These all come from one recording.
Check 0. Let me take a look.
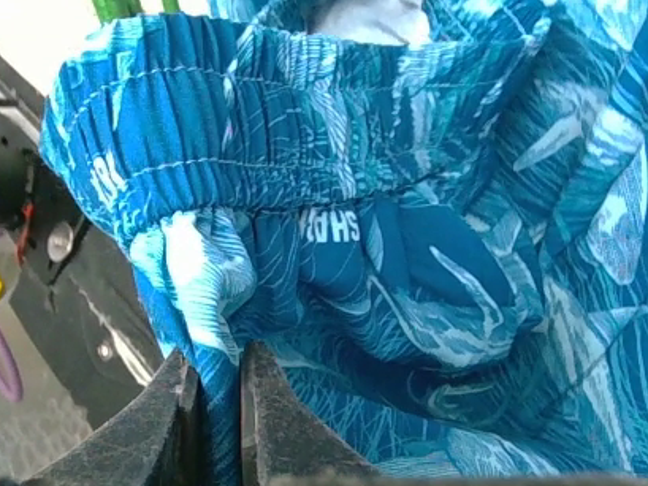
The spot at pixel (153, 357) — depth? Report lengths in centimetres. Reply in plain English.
The camera's distance to the spot at pixel (153, 357) comes out to 42.3 centimeters.
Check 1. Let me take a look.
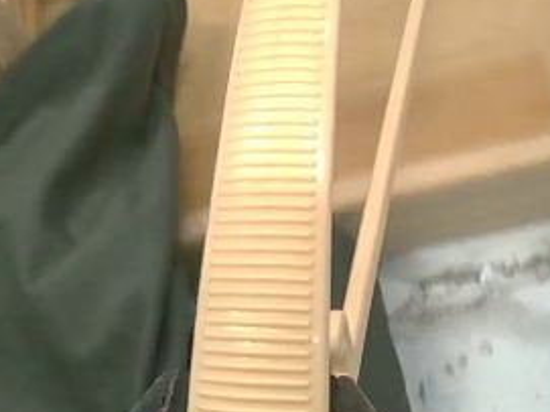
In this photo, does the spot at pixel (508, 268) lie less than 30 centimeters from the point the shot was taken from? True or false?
false
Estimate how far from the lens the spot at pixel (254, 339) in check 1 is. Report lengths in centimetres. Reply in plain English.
Seen from the camera, the spot at pixel (254, 339) in check 1 lies at a depth of 11.6 centimeters.
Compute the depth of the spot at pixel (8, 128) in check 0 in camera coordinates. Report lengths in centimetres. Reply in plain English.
The depth of the spot at pixel (8, 128) in check 0 is 57.9 centimeters.
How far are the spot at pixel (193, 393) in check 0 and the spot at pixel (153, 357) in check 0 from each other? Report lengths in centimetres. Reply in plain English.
Taking depth into account, the spot at pixel (193, 393) in check 0 and the spot at pixel (153, 357) in check 0 are 32.7 centimeters apart.
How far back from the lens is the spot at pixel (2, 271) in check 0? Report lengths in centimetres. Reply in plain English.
Along the camera's viewing axis, the spot at pixel (2, 271) in check 0 is 54.9 centimeters out.
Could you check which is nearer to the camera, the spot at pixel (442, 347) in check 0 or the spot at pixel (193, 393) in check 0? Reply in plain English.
The nearer to the camera, of the spot at pixel (442, 347) in check 0 and the spot at pixel (193, 393) in check 0, is the spot at pixel (193, 393) in check 0.
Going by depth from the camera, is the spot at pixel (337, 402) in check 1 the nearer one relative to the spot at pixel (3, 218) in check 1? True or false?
true
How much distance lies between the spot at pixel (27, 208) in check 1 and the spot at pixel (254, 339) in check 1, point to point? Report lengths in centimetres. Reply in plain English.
The distance separating the spot at pixel (27, 208) in check 1 and the spot at pixel (254, 339) in check 1 is roughly 28.6 centimeters.
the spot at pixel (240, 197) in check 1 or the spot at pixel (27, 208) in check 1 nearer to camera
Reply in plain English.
Weighing the spot at pixel (240, 197) in check 1 against the spot at pixel (27, 208) in check 1 for camera distance, the nearer is the spot at pixel (240, 197) in check 1.
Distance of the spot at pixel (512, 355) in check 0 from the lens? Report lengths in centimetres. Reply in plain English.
The distance from the camera to the spot at pixel (512, 355) in check 0 is 27.0 centimeters.
